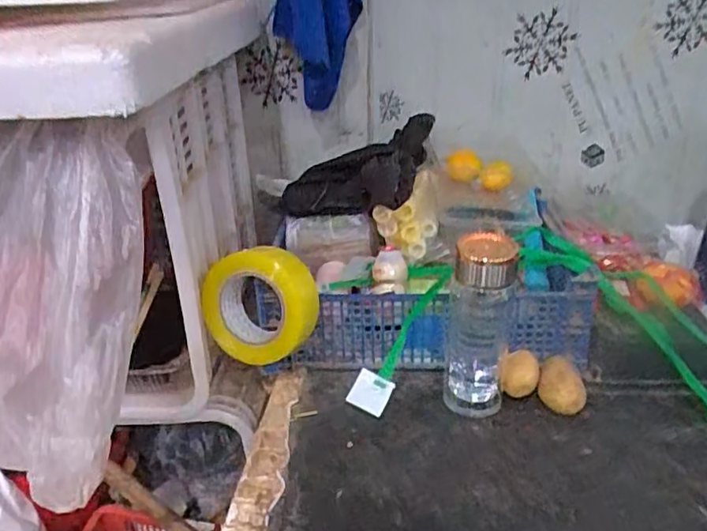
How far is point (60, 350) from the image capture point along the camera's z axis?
494 mm

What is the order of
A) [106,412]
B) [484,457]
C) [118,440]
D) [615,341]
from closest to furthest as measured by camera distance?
1. [106,412]
2. [484,457]
3. [615,341]
4. [118,440]

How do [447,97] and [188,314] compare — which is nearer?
[188,314]

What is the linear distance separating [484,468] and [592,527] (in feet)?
0.338

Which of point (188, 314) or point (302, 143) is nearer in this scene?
point (188, 314)

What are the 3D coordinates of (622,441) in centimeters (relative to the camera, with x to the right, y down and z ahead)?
(26.9, 17.6, 60.3)

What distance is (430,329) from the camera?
0.693 metres

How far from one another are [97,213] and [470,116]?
53.7 cm

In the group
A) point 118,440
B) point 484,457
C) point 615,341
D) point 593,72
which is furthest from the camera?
point 118,440

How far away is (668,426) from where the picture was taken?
62.1cm

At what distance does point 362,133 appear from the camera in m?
0.870

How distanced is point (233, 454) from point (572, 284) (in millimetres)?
585

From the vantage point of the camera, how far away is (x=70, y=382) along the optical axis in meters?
0.492

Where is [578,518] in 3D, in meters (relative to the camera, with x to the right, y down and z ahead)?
(0.196, 0.220, 0.524)

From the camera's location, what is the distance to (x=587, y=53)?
807 mm

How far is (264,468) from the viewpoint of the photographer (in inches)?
23.42

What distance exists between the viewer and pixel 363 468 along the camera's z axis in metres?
0.587

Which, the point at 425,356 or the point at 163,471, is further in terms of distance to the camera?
the point at 163,471

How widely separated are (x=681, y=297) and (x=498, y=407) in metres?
0.264

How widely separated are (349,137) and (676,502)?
23.42 inches

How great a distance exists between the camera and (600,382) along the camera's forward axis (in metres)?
0.685

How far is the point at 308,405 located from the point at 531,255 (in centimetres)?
30.8

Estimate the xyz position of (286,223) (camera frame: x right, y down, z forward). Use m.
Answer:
(-0.088, -0.055, 0.790)
